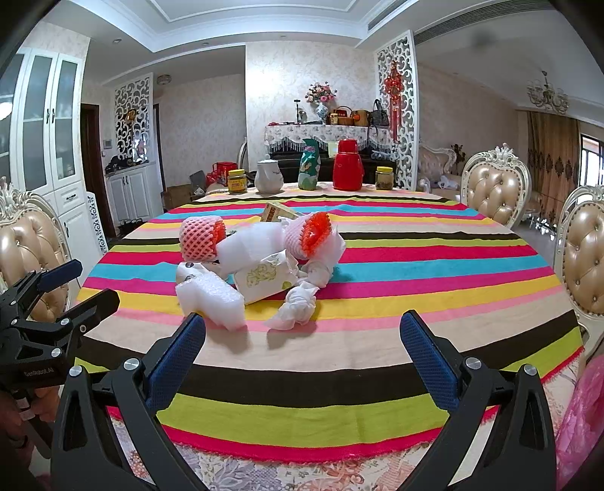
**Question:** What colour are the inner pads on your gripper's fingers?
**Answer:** Dark blue

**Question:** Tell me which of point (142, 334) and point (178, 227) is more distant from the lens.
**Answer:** Looks like point (178, 227).

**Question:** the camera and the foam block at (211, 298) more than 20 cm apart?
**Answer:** Yes.

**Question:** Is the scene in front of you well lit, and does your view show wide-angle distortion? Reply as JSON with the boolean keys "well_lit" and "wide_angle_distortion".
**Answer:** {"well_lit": true, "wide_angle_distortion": true}

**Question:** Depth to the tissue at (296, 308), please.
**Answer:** About 27.5 cm.

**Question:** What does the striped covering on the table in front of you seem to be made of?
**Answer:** Woven fabric

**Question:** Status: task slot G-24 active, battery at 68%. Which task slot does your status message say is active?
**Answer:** The active task slot is G-24.

